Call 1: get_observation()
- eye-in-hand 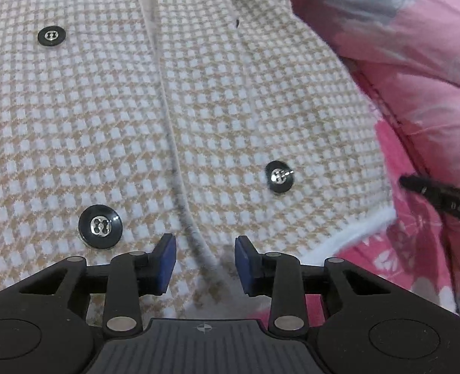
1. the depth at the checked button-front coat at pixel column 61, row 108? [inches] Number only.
6.8
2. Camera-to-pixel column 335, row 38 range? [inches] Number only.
16.0
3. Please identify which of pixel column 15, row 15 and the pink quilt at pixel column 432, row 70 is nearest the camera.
pixel column 15, row 15
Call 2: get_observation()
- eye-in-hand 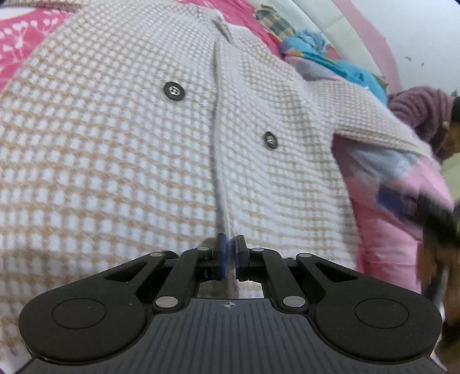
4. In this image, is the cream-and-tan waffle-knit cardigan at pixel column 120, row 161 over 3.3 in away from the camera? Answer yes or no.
yes
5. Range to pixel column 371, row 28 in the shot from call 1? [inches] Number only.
14.0
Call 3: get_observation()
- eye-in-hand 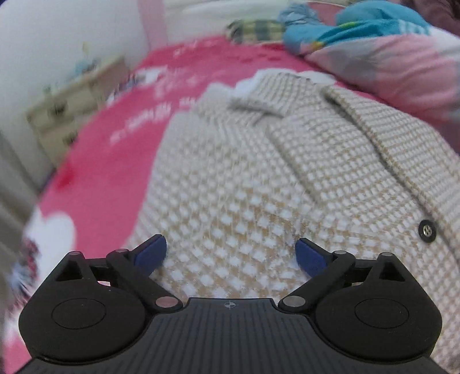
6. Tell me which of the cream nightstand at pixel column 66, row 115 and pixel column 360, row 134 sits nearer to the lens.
pixel column 360, row 134
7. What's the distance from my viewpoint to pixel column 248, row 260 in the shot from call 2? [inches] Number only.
4.1
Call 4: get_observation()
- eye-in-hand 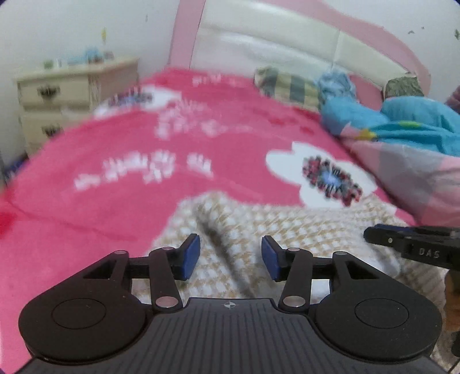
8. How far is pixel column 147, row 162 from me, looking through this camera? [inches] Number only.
10.4
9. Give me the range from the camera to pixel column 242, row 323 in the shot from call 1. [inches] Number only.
2.6
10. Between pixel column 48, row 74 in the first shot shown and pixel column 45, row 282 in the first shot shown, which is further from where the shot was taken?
pixel column 48, row 74 in the first shot shown
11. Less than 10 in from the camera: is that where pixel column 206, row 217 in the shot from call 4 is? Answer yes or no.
yes
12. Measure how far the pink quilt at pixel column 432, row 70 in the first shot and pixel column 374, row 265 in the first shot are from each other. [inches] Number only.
12.9
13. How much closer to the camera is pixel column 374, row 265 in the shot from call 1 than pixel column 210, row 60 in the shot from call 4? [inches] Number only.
22.3
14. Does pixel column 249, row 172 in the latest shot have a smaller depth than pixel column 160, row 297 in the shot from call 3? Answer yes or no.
no
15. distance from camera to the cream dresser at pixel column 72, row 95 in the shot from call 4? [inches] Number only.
22.8
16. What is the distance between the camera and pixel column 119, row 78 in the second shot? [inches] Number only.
6.7
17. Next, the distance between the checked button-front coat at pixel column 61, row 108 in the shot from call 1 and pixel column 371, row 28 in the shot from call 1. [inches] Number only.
17.4
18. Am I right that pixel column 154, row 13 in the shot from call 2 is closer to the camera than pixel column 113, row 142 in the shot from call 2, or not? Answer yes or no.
no
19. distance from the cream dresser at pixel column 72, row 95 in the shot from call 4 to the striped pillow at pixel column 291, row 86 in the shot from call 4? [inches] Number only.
32.6
